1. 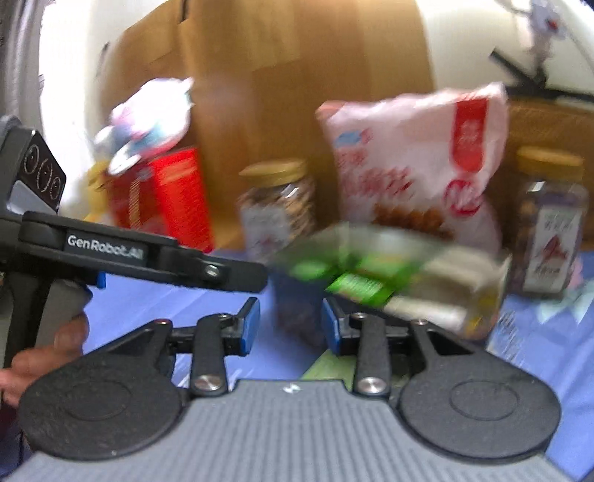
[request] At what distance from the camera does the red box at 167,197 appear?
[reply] Its depth is about 40.4 cm.
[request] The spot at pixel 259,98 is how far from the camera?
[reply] It's 38.9 cm away.
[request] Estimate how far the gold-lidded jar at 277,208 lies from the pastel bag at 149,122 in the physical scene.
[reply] Estimated: 24.2 cm.
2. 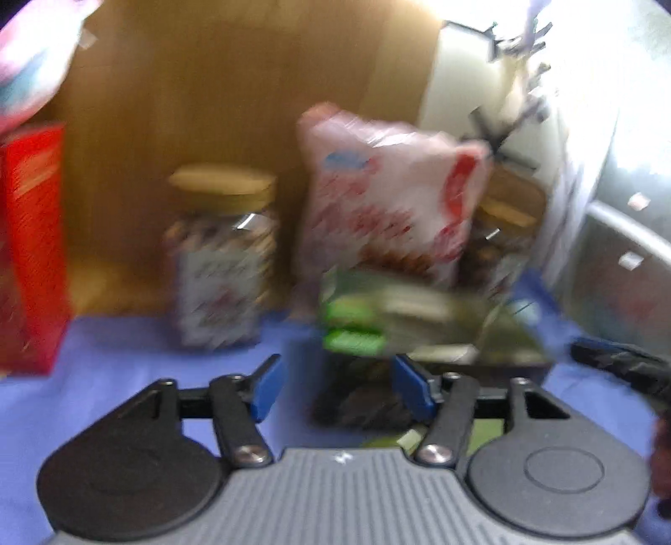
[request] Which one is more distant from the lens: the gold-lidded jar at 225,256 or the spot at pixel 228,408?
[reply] The gold-lidded jar at 225,256 is further away.
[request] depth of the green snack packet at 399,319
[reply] About 23.8 cm.
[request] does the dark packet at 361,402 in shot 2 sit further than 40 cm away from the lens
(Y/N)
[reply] N
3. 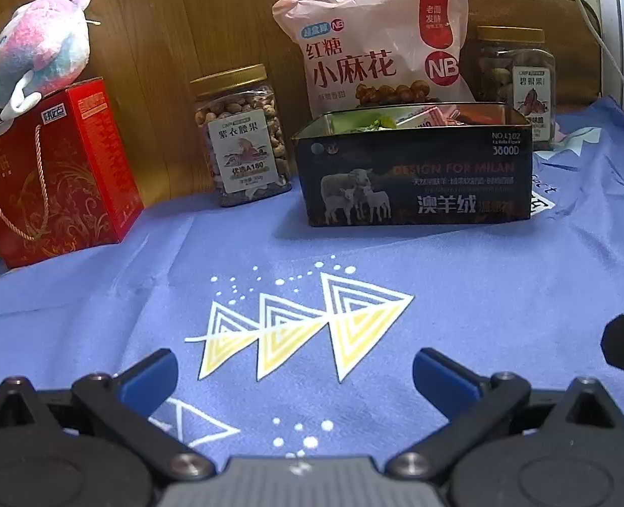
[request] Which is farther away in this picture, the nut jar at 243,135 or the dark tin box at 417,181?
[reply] The nut jar is further.
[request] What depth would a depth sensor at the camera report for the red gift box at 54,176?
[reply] It's 34.9 cm away.
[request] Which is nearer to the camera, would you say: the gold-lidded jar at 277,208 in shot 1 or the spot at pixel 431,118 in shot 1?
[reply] Going with the spot at pixel 431,118 in shot 1.
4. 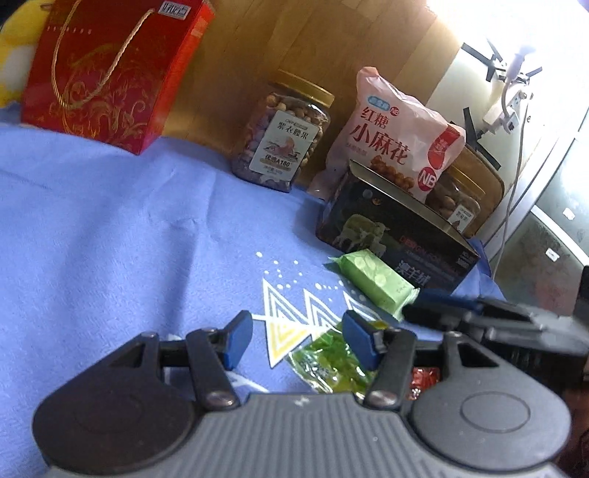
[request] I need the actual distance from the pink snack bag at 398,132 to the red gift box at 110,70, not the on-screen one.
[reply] About 39.4 cm.
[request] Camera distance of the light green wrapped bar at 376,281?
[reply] 25.2 cm from the camera.
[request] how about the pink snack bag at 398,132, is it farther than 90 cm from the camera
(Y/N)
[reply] N
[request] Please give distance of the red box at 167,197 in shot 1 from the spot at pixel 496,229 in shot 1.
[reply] It comes to 46.4 cm.
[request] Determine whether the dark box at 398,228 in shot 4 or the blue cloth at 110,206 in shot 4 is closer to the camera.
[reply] Closer: the blue cloth
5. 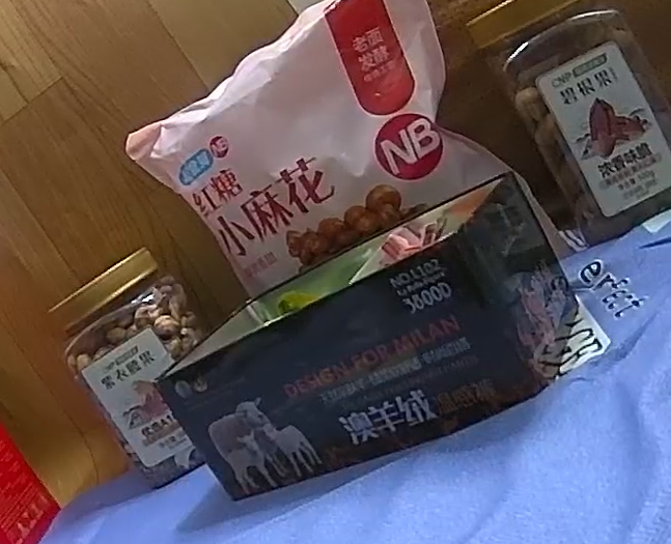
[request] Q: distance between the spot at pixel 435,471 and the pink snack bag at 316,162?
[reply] Straight line: 24.8 cm.
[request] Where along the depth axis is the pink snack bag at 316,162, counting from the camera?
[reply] 50.1 cm.
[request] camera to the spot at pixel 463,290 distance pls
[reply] Maybe 32.3 cm.
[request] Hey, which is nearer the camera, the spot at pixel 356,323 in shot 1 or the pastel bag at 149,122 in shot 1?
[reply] The nearer one is the spot at pixel 356,323 in shot 1.
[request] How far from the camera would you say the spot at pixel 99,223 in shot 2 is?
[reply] The depth is 24.0 cm.
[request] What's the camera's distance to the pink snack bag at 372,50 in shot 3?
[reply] Approximately 37.5 cm.
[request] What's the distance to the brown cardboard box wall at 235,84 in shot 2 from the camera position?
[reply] Approximately 23.8 cm.
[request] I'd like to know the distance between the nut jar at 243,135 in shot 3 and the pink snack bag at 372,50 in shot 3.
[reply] Estimated: 17.5 cm.
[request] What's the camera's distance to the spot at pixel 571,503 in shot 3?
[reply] Its depth is about 3.9 cm.
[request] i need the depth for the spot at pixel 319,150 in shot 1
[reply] I'd say 38.4 cm.
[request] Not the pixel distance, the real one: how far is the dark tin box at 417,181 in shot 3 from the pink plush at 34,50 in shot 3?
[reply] ~40.2 cm
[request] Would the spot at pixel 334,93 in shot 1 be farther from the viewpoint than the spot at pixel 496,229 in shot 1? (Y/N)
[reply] Y
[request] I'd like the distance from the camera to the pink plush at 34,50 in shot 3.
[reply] Depth: 26.4 cm.
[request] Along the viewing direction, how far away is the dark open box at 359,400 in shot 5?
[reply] Roughly 36.3 cm.
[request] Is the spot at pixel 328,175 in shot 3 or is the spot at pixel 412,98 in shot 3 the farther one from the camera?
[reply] Probably the spot at pixel 412,98 in shot 3.
